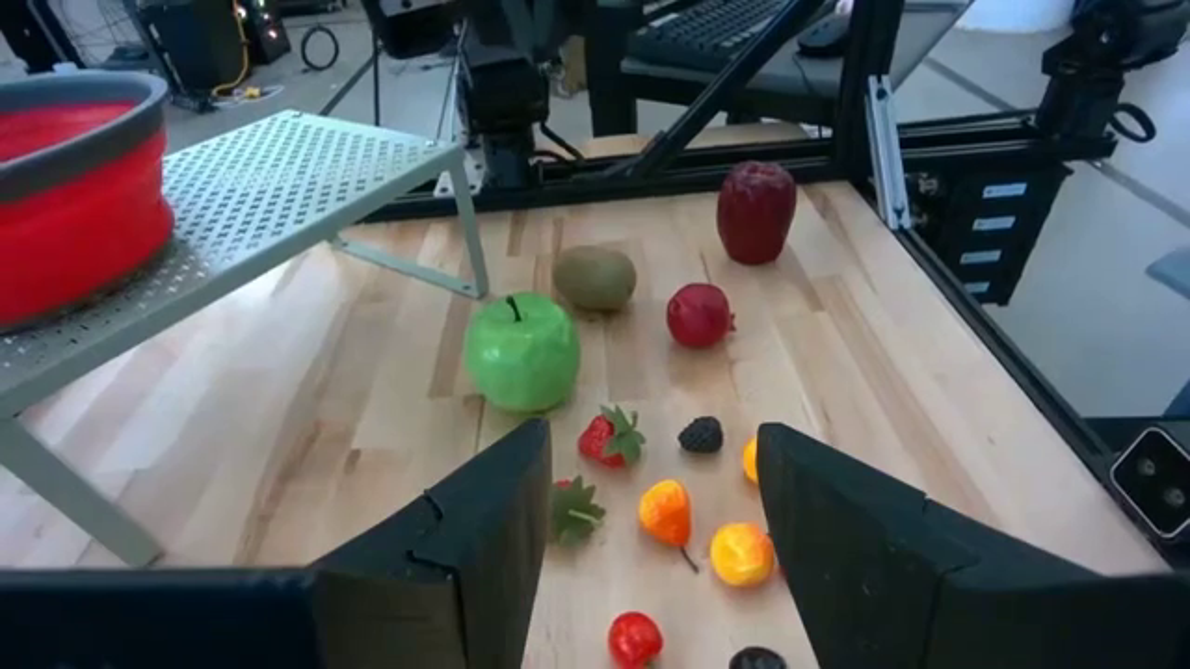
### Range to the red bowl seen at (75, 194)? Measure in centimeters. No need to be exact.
27 cm.

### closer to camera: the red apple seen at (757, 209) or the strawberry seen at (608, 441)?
The strawberry.

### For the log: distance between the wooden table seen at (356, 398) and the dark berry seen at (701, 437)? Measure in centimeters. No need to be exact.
25 cm.

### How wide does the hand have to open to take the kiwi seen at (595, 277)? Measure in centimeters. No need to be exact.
7 cm.

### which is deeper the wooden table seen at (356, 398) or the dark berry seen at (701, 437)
The wooden table.

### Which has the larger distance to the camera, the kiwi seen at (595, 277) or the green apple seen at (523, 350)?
The kiwi.

